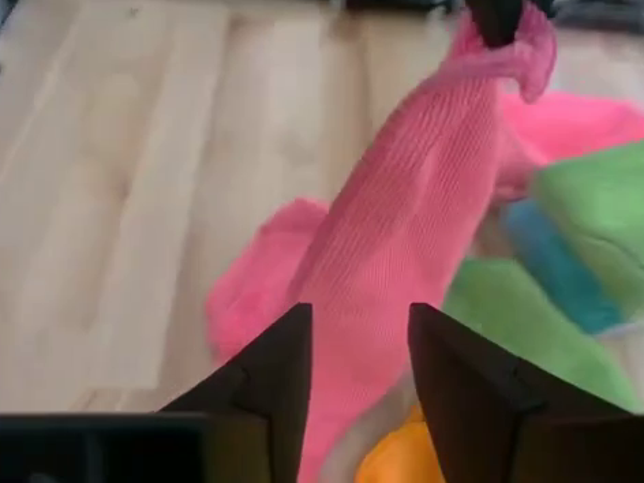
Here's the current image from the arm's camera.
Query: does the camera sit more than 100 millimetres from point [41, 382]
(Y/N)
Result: Y.
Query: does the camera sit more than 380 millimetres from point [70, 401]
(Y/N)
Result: N.
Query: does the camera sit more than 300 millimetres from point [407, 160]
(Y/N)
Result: N.
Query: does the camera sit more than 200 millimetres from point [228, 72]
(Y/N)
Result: Y.
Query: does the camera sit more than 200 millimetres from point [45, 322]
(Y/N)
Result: Y.
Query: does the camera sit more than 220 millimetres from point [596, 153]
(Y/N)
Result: Y.
